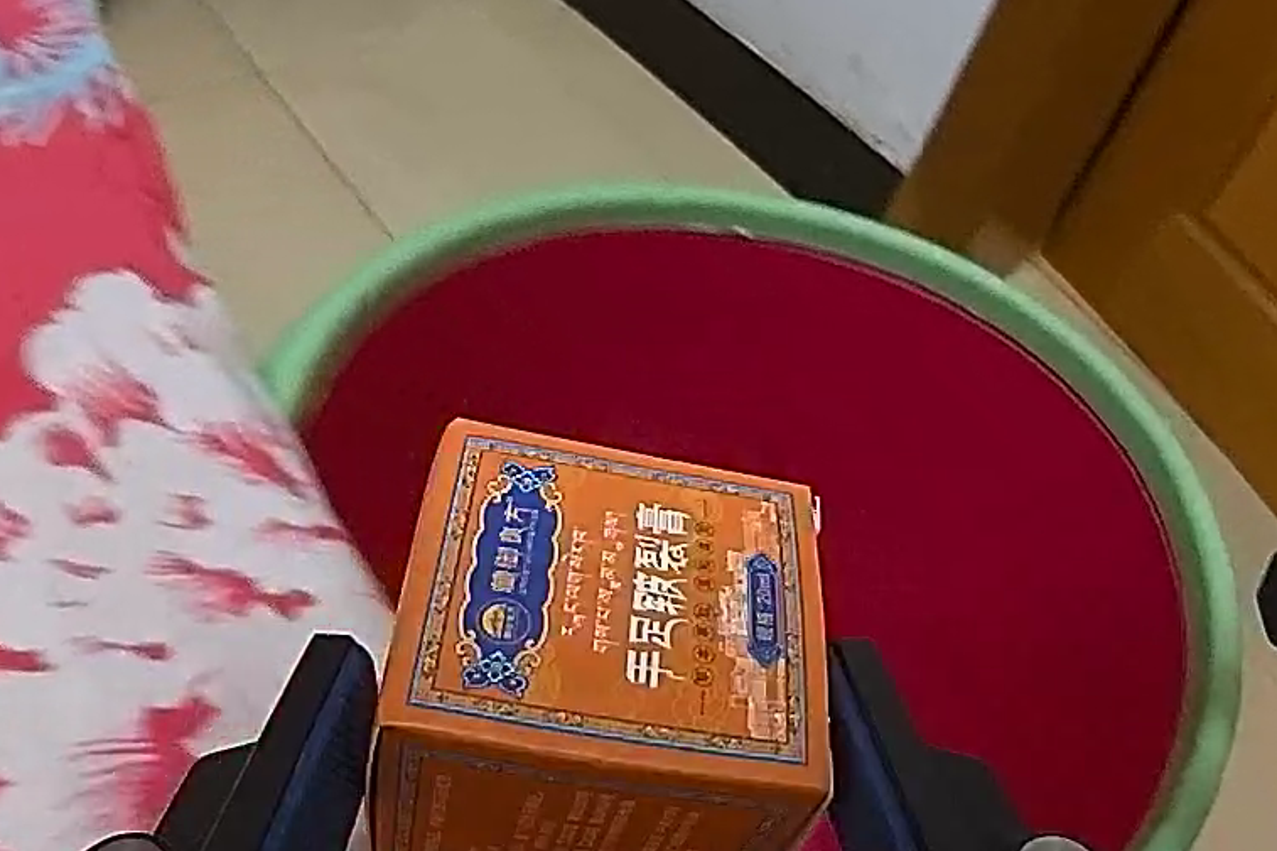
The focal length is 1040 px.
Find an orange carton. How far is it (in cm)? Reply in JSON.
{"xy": [603, 718], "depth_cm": 10.1}
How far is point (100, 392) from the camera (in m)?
0.189
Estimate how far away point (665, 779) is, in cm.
9.9
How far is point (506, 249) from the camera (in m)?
0.291
